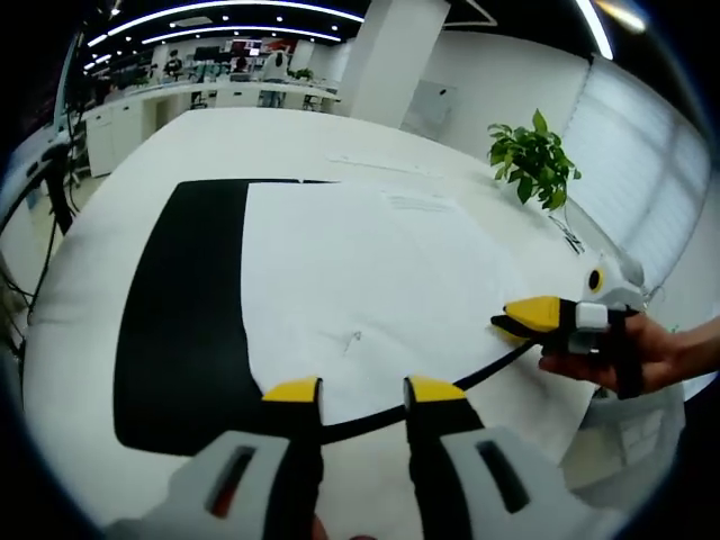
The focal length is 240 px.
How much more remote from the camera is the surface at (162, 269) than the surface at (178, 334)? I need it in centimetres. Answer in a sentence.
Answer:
It's 2.8 centimetres deeper.
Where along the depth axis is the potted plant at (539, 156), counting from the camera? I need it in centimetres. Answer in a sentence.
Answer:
The potted plant at (539, 156) sits about 59.4 centimetres away.
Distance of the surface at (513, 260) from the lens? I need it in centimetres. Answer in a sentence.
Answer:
Its depth is about 36.6 centimetres.
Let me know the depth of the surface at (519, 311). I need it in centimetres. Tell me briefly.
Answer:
Somewhere near 16.7 centimetres.
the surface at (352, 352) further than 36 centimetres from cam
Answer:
No
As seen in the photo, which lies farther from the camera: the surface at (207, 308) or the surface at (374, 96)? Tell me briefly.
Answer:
Looks like the surface at (374, 96).
